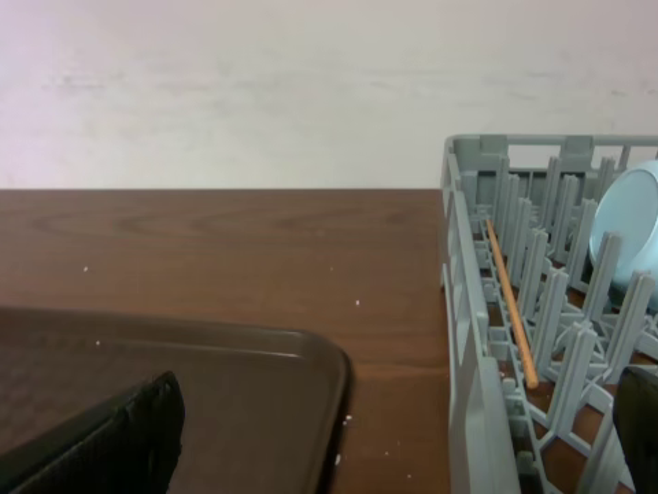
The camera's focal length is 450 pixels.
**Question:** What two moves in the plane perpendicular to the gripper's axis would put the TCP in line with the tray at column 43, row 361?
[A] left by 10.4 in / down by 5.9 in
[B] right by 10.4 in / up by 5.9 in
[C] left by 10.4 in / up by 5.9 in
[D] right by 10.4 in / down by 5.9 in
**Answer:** A

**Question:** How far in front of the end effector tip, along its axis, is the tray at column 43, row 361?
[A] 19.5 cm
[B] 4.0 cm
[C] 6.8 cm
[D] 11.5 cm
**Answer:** A

